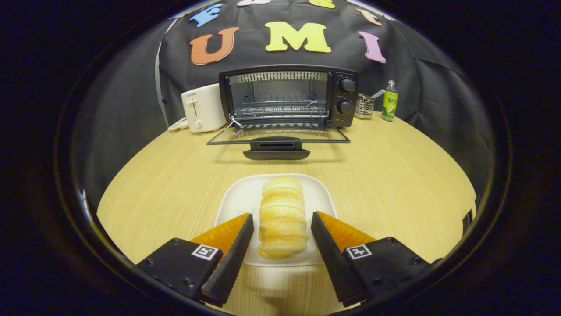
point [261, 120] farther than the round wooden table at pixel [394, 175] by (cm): 13.6
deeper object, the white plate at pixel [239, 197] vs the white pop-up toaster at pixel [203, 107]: white pop-up toaster
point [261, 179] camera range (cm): 20.6
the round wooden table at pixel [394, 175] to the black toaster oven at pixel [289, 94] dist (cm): 45.6
